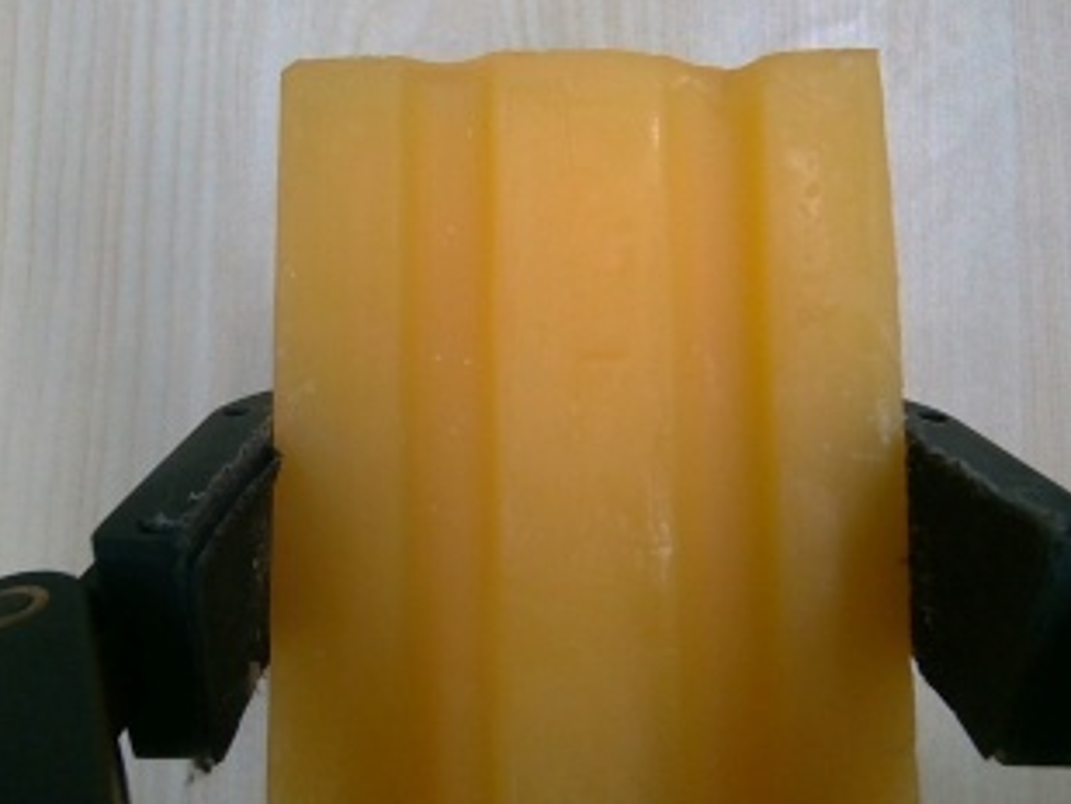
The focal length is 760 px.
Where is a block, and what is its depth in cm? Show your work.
Location: (587, 441)
Edges: (275, 426), (902, 426)
Size in pixels = 902 − 275 = 627 px
Physical size ≈ 6.6 cm
Distance = focal length × physical size ÷ size in pixels = 760 × 6.6 ÷ 627 = 8.0 cm
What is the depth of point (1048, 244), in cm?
16.9
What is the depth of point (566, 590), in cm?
7.7
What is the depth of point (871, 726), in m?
0.077
